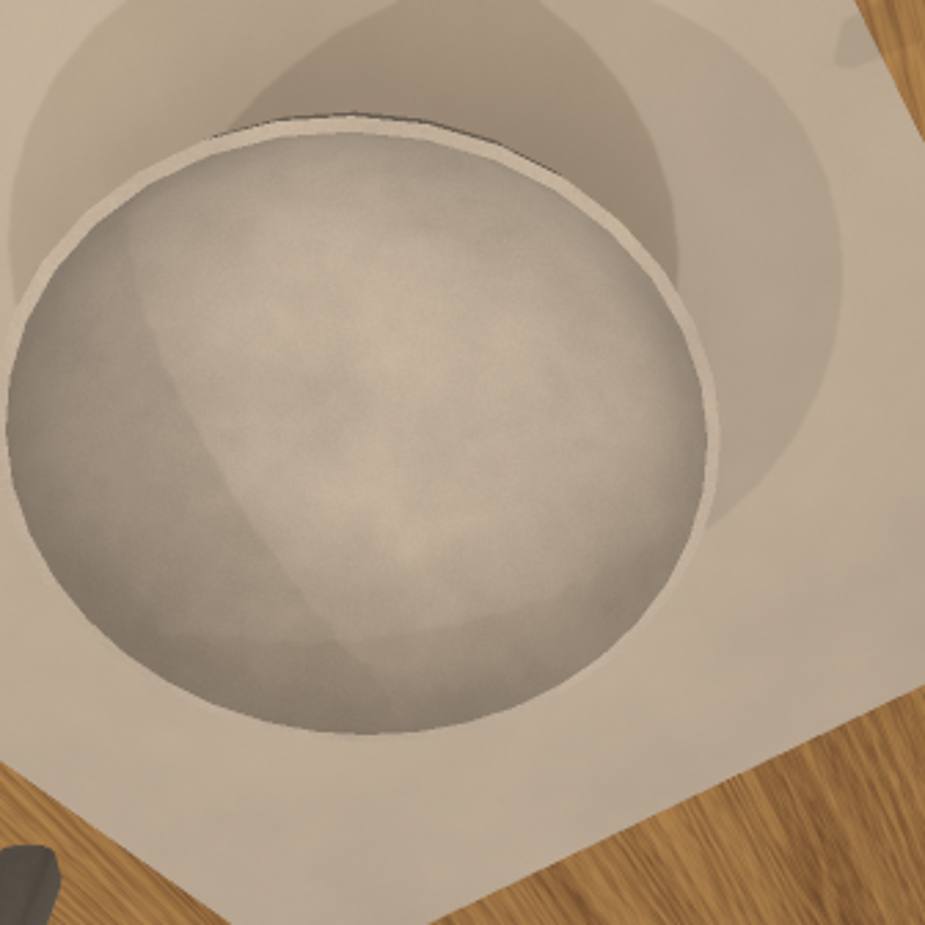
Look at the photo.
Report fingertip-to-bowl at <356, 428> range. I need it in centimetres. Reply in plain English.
18.8 cm, roughly.
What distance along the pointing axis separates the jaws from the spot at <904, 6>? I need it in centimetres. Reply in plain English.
19.0 cm in the pointing direction.
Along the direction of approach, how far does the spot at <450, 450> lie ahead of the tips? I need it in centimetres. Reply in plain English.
It's 18.2 cm.
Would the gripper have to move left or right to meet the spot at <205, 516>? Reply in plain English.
From what I can see, left.
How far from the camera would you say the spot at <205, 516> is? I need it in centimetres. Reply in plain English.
Looks like 30.4 cm.
